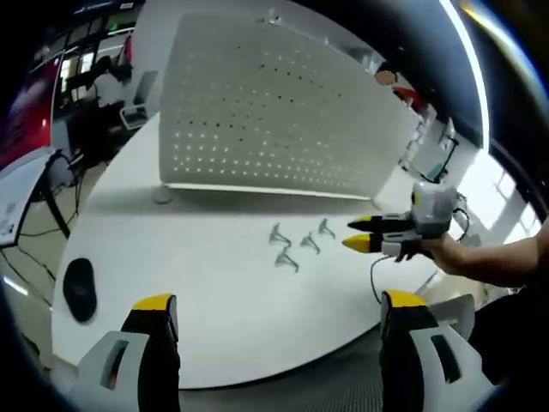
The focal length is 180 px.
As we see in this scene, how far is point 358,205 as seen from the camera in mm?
570

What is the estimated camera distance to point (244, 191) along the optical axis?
0.432 m

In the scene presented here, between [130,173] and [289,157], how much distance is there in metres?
0.405

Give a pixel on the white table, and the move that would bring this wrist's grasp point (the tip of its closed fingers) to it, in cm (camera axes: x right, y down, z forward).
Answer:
(206, 283), offset (-10.1, 5.7, 11.3)

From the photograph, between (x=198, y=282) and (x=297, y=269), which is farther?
(x=297, y=269)

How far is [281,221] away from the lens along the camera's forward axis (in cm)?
39.3

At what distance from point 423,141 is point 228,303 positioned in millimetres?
5252

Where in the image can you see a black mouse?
(79, 287)

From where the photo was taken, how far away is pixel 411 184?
48.52 inches

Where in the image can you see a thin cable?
(371, 276)

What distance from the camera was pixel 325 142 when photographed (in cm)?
40.5

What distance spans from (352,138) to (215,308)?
471 mm

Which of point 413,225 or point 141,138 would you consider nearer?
point 413,225

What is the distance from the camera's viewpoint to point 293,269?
308 millimetres

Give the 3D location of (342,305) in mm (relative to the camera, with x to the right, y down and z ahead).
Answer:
(114, 166, 274)

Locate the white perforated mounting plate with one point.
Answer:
(274,112)

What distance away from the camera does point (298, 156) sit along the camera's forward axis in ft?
1.354

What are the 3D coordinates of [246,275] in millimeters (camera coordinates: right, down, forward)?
(-48, 103, 270)

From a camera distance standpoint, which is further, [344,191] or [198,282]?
[344,191]

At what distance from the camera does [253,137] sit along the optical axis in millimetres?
347

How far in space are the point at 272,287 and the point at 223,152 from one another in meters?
0.271
